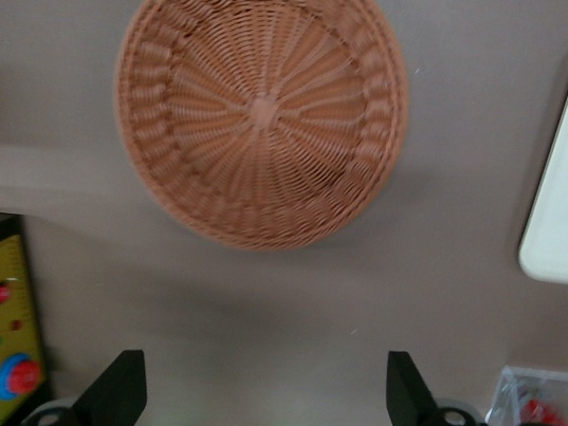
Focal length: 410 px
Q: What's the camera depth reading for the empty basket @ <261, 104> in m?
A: 0.455 m
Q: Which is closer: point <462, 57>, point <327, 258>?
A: point <462, 57>
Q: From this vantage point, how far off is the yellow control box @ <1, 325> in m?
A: 0.515 m
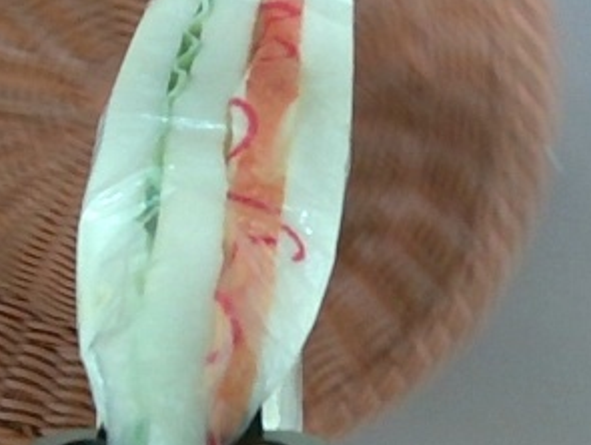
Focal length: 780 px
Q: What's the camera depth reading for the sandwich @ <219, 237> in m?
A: 0.134 m
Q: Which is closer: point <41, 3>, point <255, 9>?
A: point <255, 9>
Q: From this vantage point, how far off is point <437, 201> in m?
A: 0.293 m
